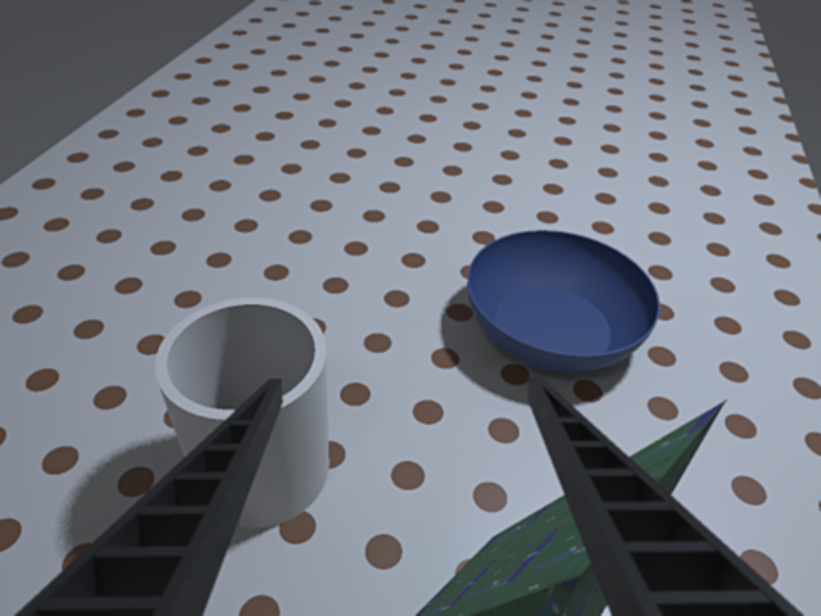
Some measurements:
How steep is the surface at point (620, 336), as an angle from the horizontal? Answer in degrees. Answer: 42°
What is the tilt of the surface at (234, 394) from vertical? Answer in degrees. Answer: 1°
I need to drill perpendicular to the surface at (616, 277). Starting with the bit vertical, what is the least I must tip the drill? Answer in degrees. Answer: 62°
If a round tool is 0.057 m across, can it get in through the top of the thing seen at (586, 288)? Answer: Yep
